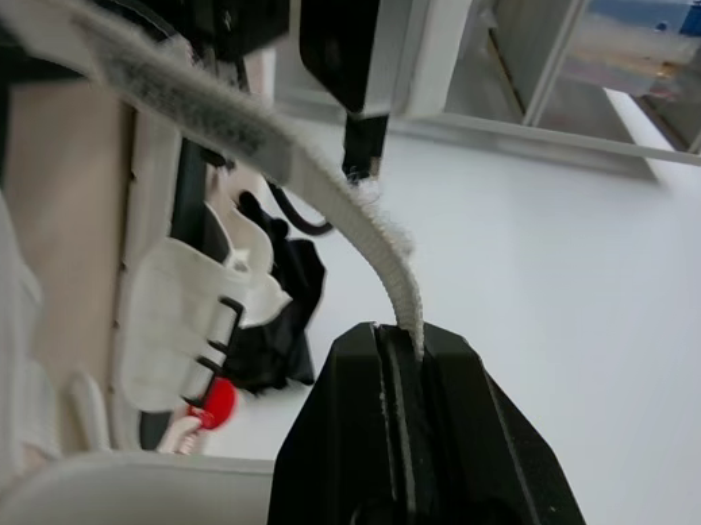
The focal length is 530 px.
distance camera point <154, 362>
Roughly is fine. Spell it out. twelve inches
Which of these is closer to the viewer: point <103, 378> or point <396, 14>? point <396, 14>
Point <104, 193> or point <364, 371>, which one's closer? point <364, 371>
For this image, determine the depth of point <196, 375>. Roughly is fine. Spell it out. twelve inches
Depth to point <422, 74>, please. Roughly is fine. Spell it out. five inches
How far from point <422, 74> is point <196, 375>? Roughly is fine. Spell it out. nine inches
